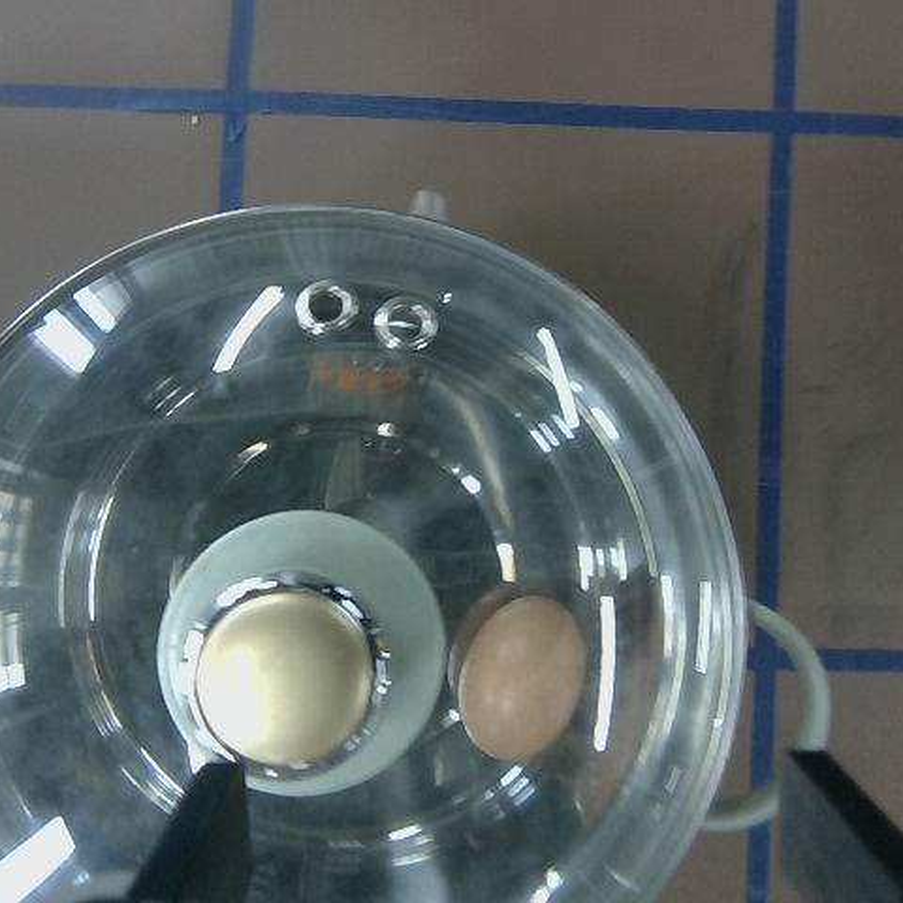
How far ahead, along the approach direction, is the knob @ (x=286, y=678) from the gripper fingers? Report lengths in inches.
approx. 0.9 inches
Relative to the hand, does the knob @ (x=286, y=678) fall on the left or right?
left
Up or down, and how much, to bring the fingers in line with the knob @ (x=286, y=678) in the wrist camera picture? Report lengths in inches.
0.4 inches up
